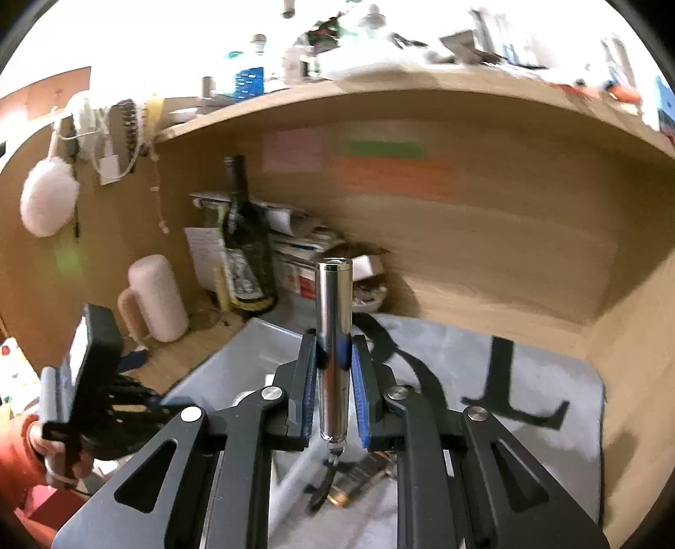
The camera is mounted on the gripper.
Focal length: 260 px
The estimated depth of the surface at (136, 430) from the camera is 14.8 cm.
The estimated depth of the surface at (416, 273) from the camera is 45.3 cm.
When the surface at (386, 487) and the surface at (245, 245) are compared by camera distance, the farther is the surface at (245, 245).
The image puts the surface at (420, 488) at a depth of 4.2 cm.
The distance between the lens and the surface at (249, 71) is 23.8 cm.
